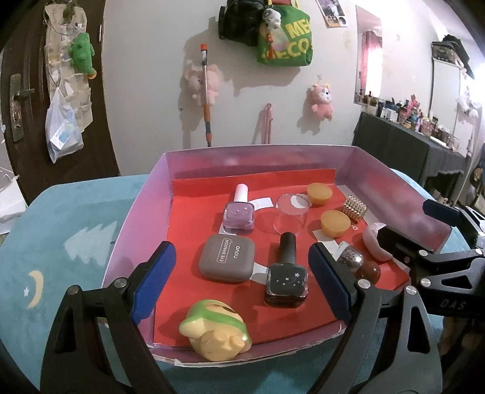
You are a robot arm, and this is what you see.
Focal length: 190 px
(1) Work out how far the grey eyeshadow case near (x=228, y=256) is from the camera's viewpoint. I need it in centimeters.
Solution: Around 15.9 centimeters.
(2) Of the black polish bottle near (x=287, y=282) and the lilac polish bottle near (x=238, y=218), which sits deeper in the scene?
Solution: The lilac polish bottle.
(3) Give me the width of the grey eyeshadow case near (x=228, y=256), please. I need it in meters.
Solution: Around 0.047 meters.
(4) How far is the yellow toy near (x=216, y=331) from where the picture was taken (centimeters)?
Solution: Around 8.0 centimeters.
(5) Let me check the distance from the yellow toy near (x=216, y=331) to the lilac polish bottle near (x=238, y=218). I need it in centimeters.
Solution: Around 13.1 centimeters.
